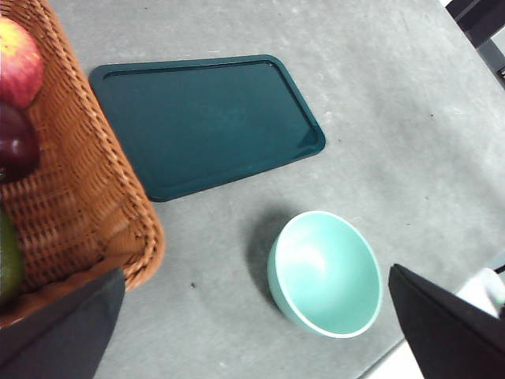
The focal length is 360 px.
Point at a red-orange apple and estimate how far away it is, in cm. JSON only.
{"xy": [21, 65], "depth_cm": 27.6}
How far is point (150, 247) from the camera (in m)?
0.263
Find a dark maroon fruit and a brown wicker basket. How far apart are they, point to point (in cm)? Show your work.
Dark maroon fruit: at (20, 150), depth ~ 26.3 cm
Brown wicker basket: at (83, 215), depth ~ 30.6 cm
Offset across the image ~ 5.6 cm
Depth offset = 30.6 - 26.3 = 4.3 cm
Total distance = sqrt(offset across the image**2 + depth offset**2) = sqrt(5.6**2 + 4.3**2) = 7.1 cm
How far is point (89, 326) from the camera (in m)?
0.101
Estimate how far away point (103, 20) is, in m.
0.419
